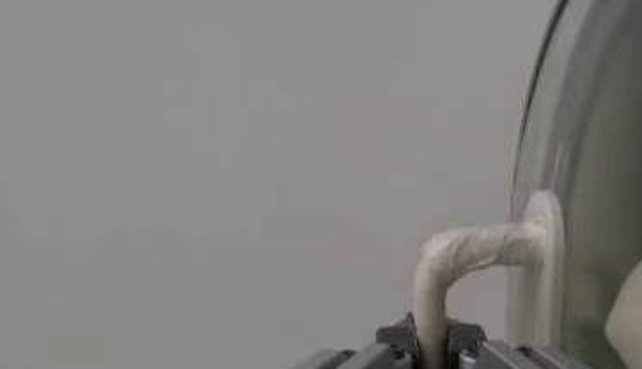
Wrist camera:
What is the depth value of the point at (x=73, y=268), in cm?
50.2 cm
At what distance from the camera does the point at (x=435, y=121) appear, in cm?
48.1 cm
What's the depth to the point at (x=112, y=252), in cm?
50.0 cm
